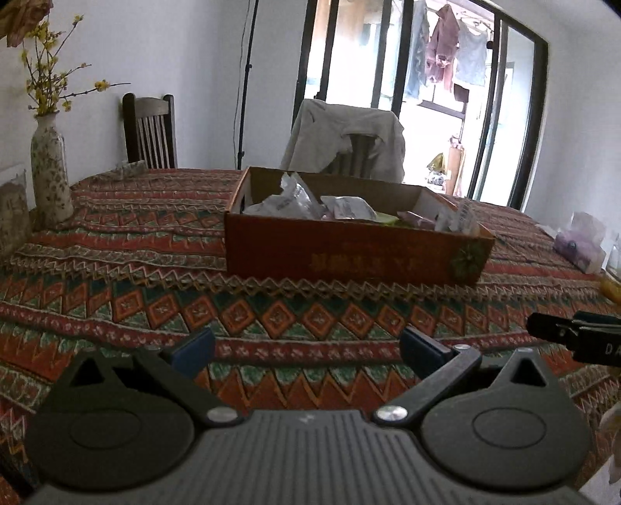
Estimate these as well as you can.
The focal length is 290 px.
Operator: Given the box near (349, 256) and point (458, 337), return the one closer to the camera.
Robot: point (458, 337)
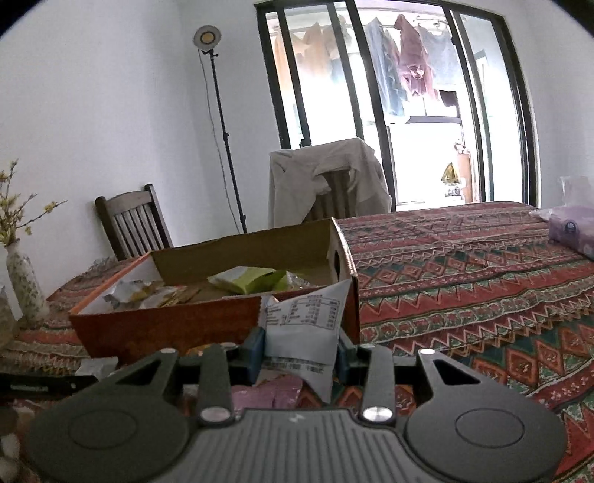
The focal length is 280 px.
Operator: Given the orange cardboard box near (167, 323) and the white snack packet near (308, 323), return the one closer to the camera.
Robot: the white snack packet
